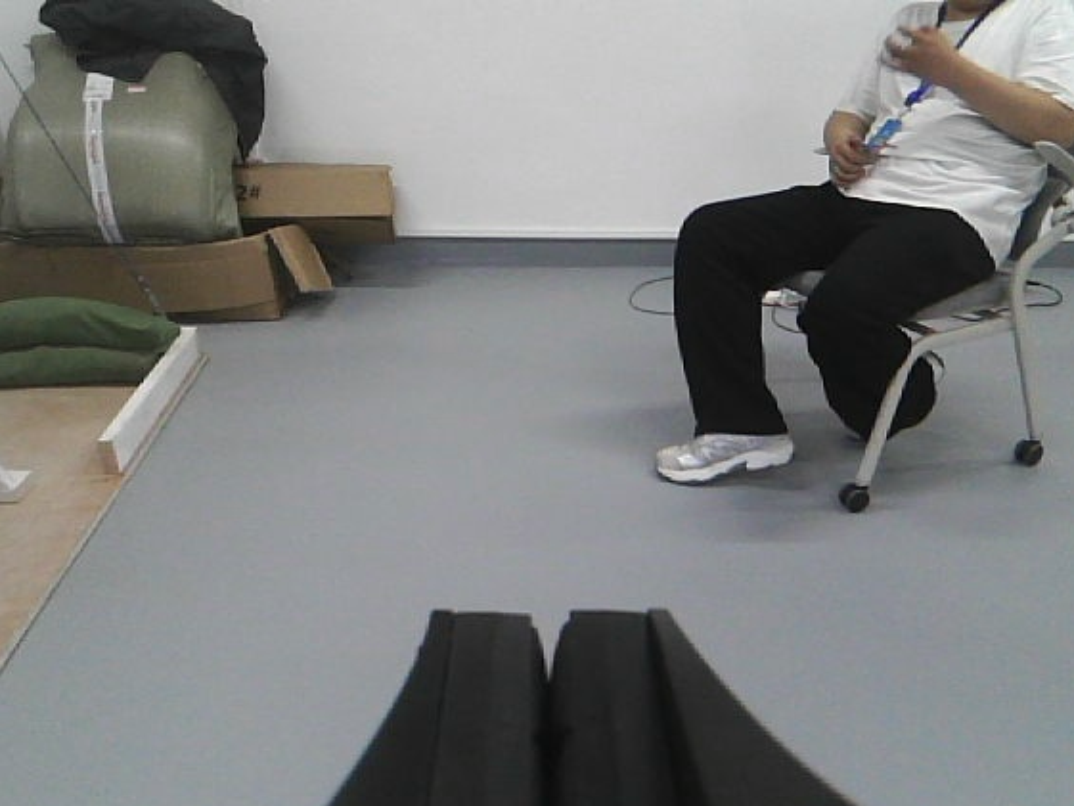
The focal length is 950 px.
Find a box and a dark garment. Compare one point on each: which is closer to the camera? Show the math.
Box: at (339, 201), depth ≈ 291.9 cm
Dark garment: at (891, 259), depth ≈ 173.8 cm
Compare the depths: 173.8 < 291.9
Closer: dark garment
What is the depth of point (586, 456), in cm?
209.9
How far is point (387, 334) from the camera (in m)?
2.730
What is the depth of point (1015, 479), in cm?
204.4
